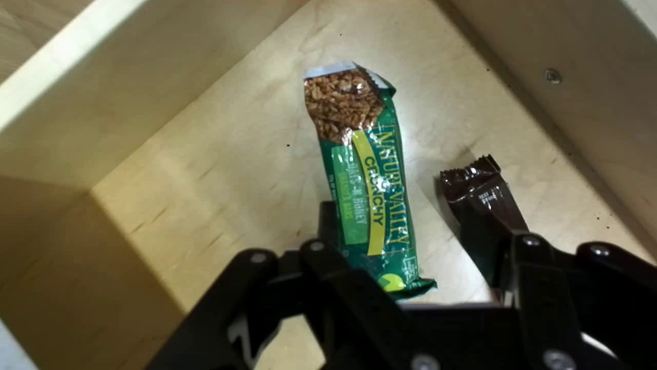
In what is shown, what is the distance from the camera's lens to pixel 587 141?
19.6 centimetres

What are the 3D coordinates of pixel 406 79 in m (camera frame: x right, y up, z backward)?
(0.044, 0.059, -0.219)

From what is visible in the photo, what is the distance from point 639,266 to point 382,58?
0.160 m

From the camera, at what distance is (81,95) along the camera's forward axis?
0.156m

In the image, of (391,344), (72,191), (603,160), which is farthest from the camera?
(72,191)

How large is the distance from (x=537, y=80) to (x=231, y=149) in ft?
0.573

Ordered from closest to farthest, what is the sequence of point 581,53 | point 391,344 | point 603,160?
point 391,344
point 581,53
point 603,160

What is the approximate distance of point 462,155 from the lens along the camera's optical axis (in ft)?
0.710

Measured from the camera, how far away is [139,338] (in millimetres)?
230

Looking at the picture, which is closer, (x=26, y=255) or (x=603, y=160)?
(x=603, y=160)

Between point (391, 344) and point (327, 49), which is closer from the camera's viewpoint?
point (391, 344)

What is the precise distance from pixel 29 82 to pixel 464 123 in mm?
205

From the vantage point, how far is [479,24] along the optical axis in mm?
207

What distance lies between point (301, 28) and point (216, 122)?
2.99 inches

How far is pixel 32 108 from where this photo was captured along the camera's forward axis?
0.143 metres

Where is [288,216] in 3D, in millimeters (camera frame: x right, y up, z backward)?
(-26, -21, -224)

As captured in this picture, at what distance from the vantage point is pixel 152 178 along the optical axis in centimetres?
23.0

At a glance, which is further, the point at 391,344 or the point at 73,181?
the point at 73,181

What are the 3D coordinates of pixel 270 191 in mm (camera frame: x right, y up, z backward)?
(-37, -7, -225)

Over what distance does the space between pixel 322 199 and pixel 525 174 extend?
11.8 cm

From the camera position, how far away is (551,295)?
0.087m

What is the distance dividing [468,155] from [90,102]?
19.3cm

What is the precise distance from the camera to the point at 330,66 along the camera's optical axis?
0.216 metres
